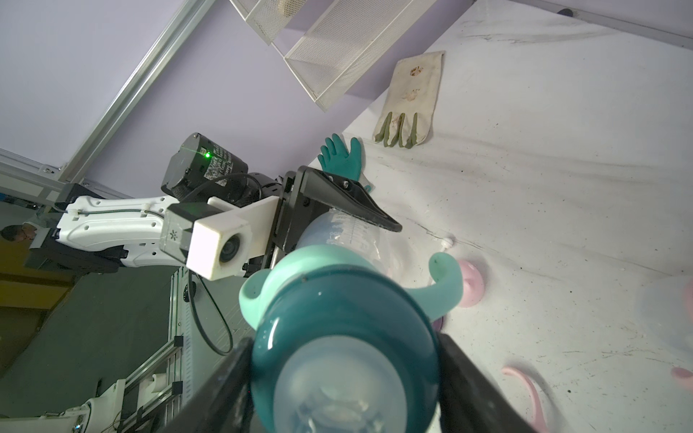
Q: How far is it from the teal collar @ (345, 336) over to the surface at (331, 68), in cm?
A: Approximately 61.8 centimeters.
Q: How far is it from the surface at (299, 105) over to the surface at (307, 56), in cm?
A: Approximately 11.3 centimeters.
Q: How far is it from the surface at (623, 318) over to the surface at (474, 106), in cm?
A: Approximately 39.0 centimeters.
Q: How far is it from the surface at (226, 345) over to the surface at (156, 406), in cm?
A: Approximately 29.6 centimeters.
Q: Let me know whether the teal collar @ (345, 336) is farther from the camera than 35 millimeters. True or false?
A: True.
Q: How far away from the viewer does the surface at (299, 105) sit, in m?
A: That's 0.632 meters.
